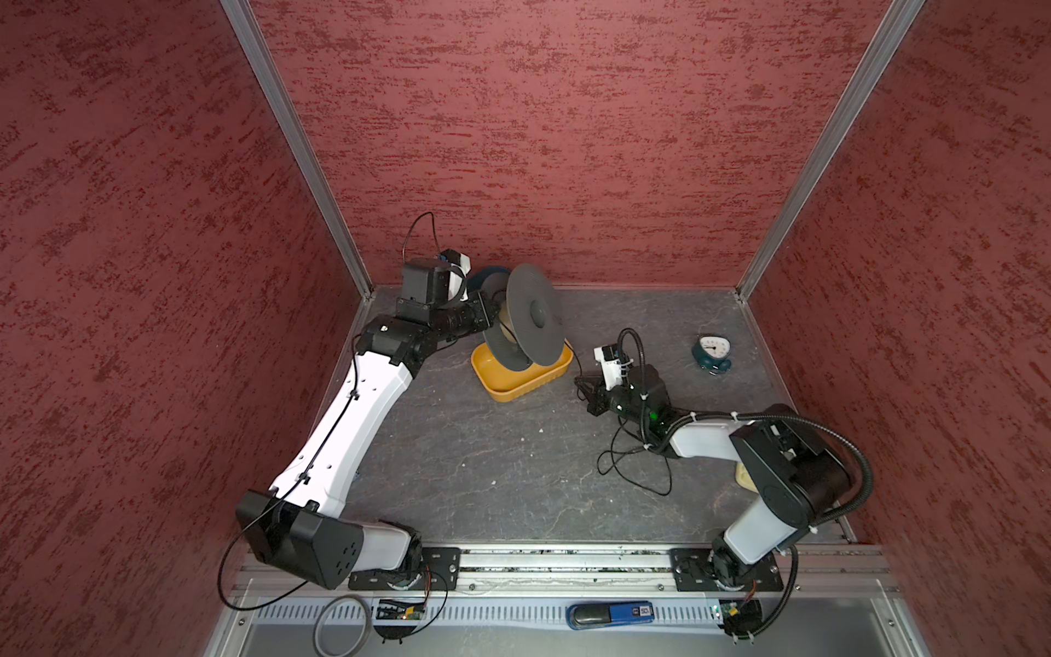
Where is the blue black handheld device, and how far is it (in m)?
(578, 615), 0.668 m
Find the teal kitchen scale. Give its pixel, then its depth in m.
(711, 352), 1.044 m
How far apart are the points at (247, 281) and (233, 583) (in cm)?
57.3
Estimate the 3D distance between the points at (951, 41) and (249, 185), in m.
1.261
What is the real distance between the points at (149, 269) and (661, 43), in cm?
93.6
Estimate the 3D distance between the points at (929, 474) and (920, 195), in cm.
48.6
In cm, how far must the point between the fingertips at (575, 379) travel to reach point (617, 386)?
11.4
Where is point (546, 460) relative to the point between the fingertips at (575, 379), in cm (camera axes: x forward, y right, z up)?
-1.0, -6.7, -18.2
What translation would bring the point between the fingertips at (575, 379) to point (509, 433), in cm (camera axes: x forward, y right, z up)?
3.2, -15.3, -13.3
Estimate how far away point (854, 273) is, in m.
0.845
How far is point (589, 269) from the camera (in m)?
1.218
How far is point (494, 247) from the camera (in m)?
1.154
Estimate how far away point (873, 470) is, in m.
0.791
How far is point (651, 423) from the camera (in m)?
0.743
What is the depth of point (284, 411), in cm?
88.5
